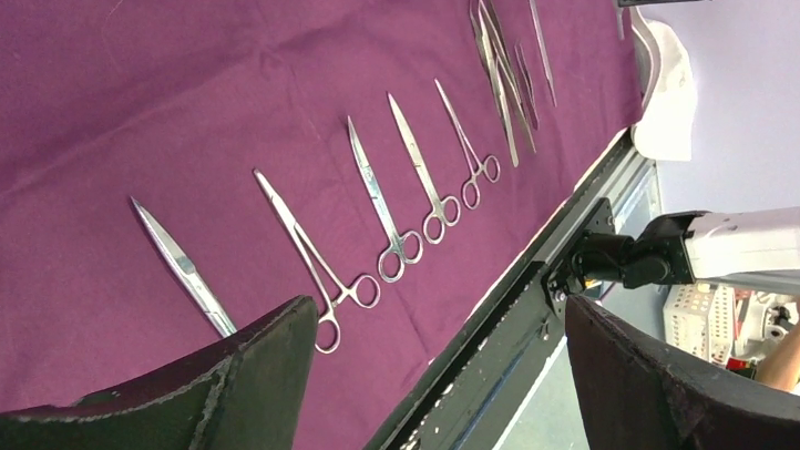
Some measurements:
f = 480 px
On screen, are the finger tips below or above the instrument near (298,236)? Below.
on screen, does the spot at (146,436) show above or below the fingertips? Below.
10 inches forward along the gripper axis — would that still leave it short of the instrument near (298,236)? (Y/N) N.
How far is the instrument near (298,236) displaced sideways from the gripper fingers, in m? left 0.096
